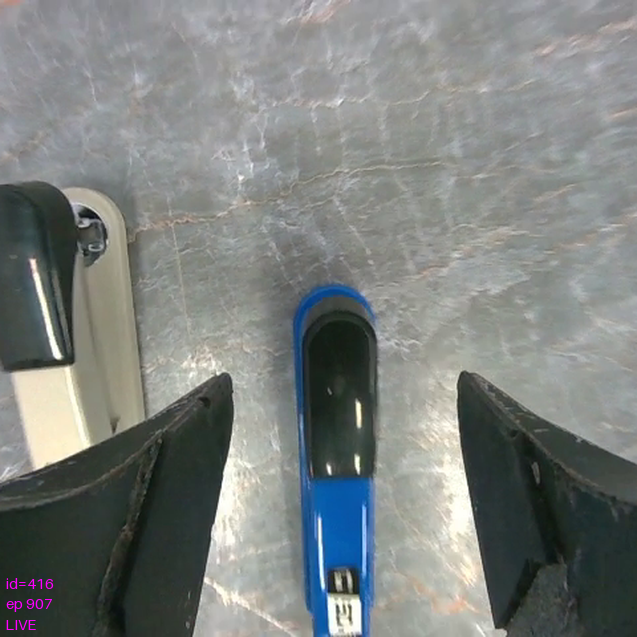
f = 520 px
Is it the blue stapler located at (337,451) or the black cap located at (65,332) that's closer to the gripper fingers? the blue stapler
